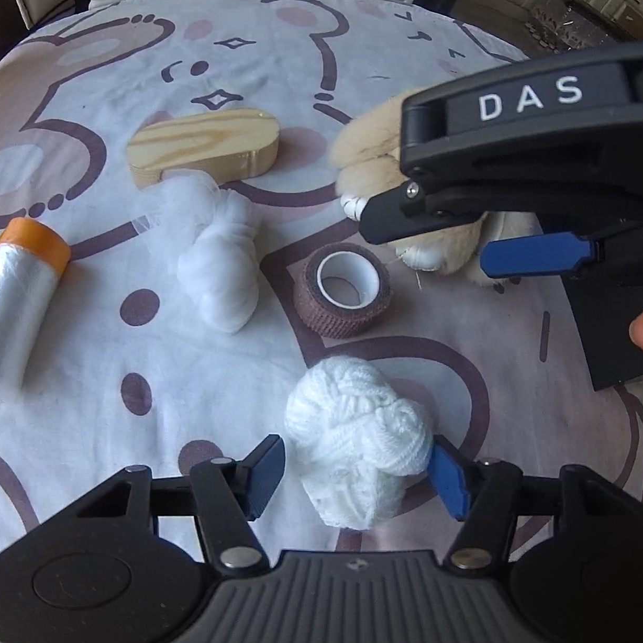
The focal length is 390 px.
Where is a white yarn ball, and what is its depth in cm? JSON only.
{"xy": [360, 437], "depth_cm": 13.2}
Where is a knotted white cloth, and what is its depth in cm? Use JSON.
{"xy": [221, 254], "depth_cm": 15.5}
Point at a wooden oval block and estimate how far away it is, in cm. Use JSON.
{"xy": [206, 146], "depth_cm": 18.9}
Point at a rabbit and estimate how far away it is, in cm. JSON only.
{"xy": [373, 149], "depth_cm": 19.1}
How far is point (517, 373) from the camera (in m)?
0.222
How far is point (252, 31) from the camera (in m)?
0.270
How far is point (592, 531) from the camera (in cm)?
6.1
